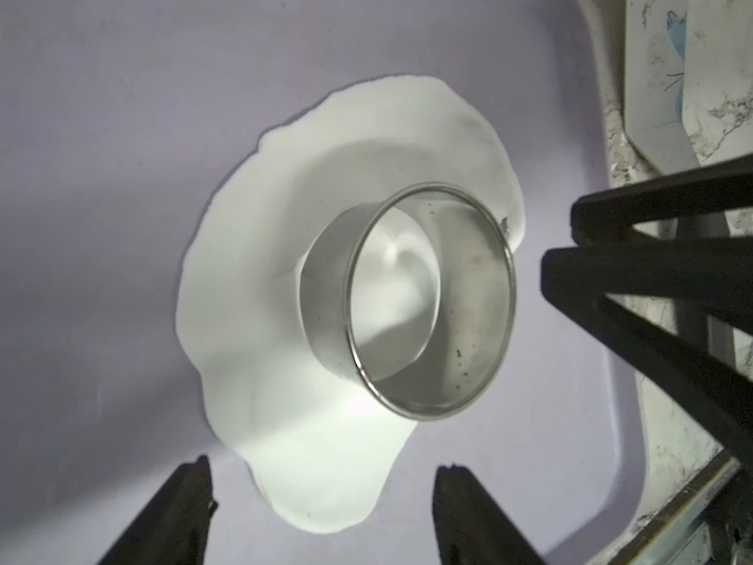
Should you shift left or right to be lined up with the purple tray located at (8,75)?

left

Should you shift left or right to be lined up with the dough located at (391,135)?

right

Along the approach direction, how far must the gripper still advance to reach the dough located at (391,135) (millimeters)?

113

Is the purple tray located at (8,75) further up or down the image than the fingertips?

Up.

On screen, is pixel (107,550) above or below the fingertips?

Below.

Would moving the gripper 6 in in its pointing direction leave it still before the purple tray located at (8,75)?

No.

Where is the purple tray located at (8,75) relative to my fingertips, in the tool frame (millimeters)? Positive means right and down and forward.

(-90, -76, 66)

